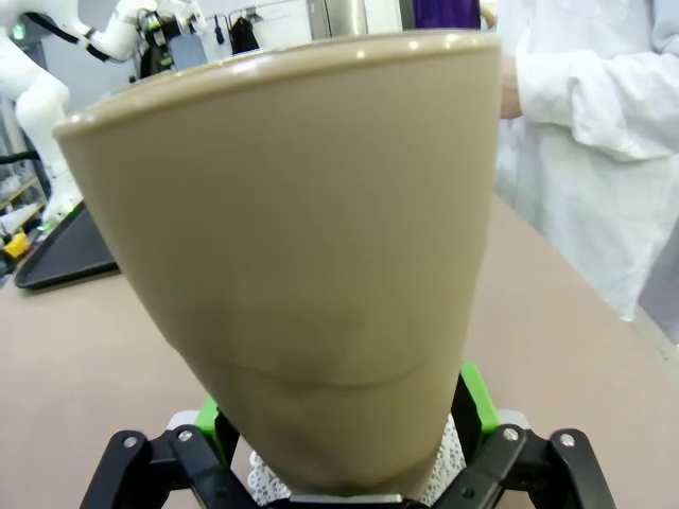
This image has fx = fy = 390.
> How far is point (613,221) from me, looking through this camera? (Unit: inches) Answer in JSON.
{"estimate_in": 16.1}
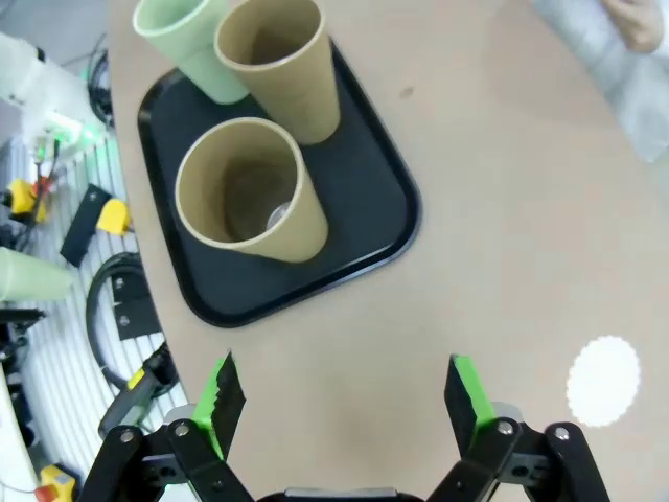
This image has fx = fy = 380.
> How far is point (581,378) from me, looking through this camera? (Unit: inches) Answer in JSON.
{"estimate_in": 12.7}
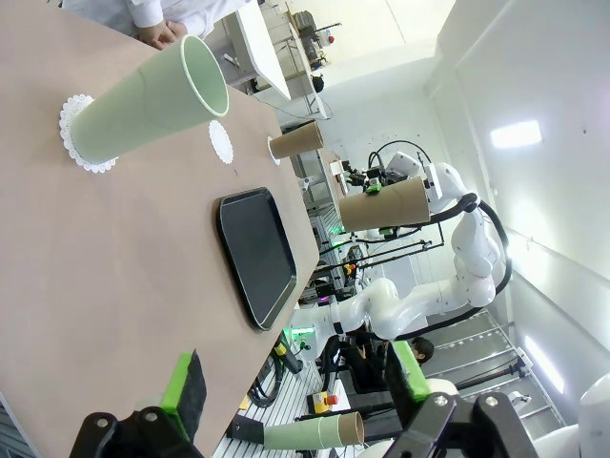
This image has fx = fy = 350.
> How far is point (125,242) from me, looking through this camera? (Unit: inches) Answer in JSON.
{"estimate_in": 13.8}
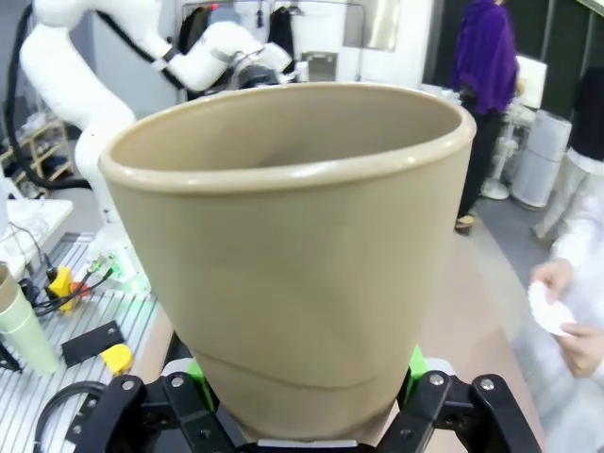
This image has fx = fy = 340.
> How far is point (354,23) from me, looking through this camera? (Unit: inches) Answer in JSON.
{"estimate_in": 130.5}
